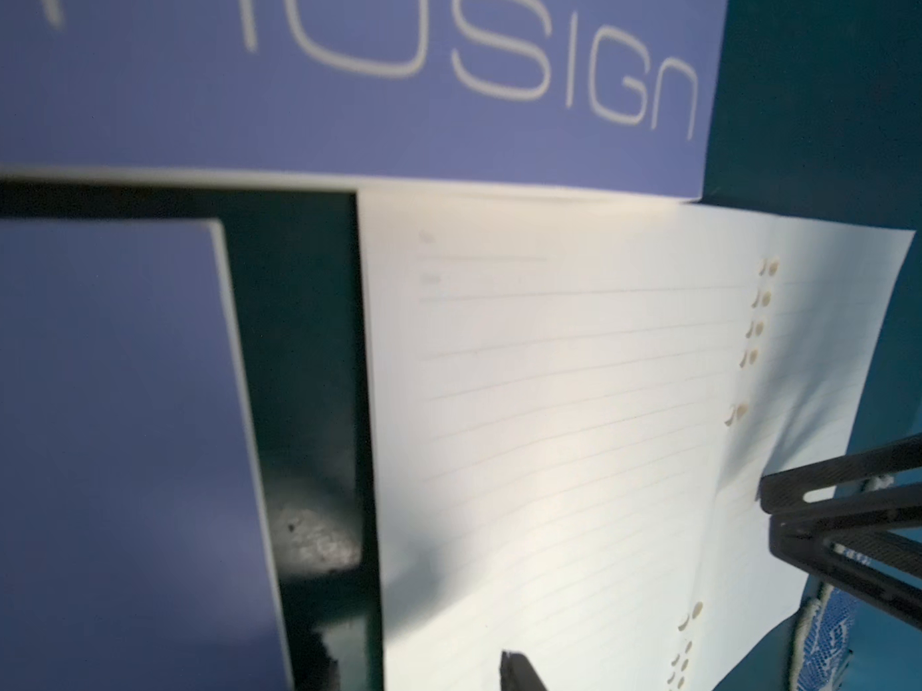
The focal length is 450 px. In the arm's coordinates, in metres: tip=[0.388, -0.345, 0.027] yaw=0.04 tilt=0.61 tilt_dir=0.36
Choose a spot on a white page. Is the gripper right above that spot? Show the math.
White page: pixel (551, 426)
Where the gripper would land: (404, 631)
Offset right in the picture ≈ 0.042 m
Offset up in the picture ≈ 0.038 m
Picture right, in the arm's axes = (cos(yaw), sin(yaw)) = (cos(0.04), sin(0.04)) = (0.999, 0.040)
Picture up, in the arm's axes = (-sin(yaw), cos(yaw)) = (-0.040, 0.999)
Move = offset right × picture right + offset up × picture up = 0.042 × (0.999, 0.040) + 0.038 × (-0.040, 0.999) = (0.040, 0.040) m
Goal = tip + move = (0.388, -0.345) + (0.040, 0.040) = (0.428, -0.305) m
Distance to move = √(0.040² + 0.040²) = 0.057 m
Lined up (within 0.02 m)? 0.057 ≥ 0.02, so no
